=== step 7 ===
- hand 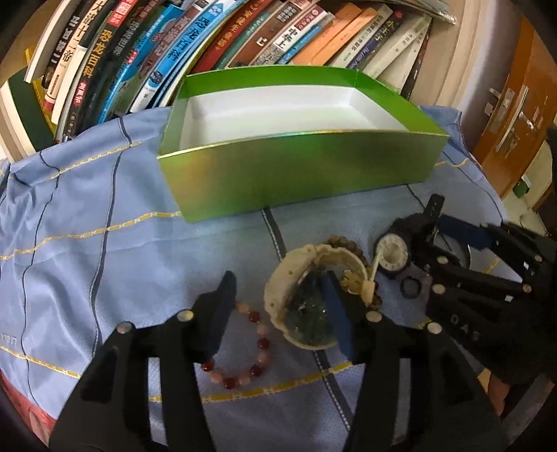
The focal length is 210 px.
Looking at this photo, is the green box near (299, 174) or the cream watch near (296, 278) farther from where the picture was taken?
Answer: the green box
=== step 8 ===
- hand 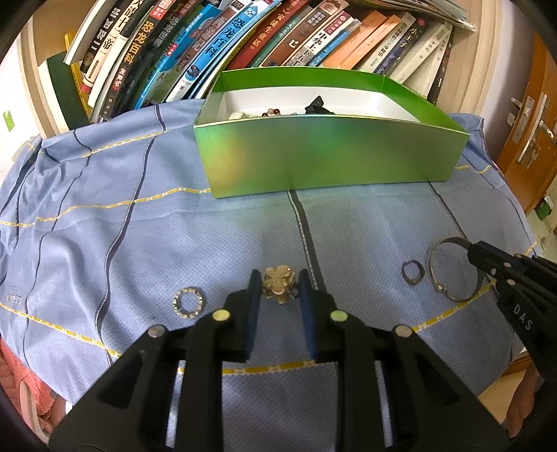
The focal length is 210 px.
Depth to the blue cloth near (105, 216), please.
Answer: 17.8 cm
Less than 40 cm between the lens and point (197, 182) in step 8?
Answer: yes
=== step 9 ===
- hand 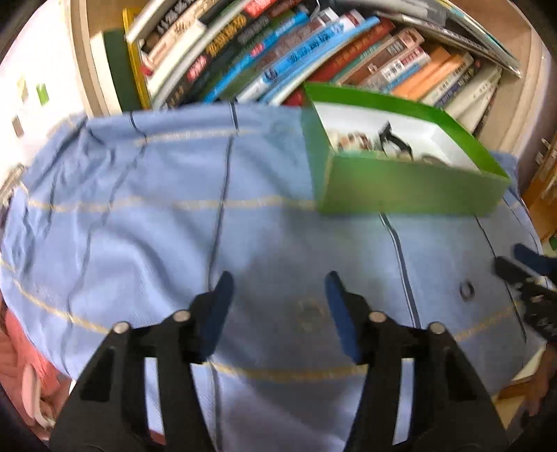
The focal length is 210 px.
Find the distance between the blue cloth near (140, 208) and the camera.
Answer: 20.9 cm
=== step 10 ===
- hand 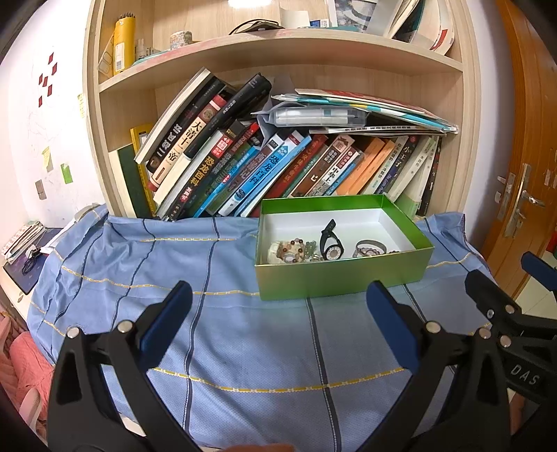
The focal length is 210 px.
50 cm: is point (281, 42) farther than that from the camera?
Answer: no
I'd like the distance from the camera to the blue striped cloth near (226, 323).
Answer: 27.3 cm
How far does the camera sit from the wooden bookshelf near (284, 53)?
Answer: 34.5 cm
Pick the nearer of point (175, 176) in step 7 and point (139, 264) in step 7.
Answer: point (175, 176) in step 7
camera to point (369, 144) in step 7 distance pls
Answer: 15.3 cm
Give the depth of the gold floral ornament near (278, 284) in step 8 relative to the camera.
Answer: 12.2 cm
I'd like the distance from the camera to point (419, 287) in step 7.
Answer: 14.9 cm
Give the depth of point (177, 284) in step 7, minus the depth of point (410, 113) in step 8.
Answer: -10.4 cm
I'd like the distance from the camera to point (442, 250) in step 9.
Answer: 17.9 cm
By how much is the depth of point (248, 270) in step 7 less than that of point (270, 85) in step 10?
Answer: 21.2 cm
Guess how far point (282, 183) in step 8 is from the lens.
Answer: 18.3 cm
